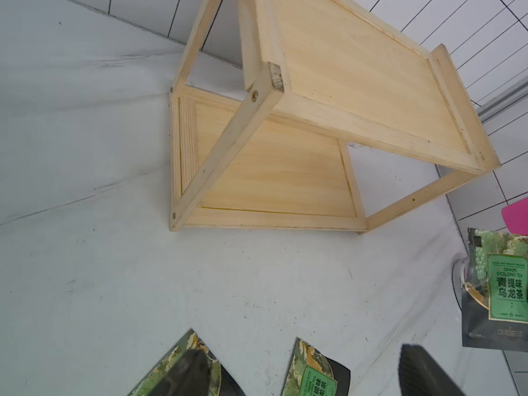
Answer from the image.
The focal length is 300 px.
[request] What distance separates the raised black tea bag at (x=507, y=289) from the camera? Measure in millimetres. Digits only.
[reply] 239
[request] Could you work out how far sideways the hand must move to line up with the raised black tea bag? Measure in millimetres. Digits only. Count right as positive.
[reply] 167
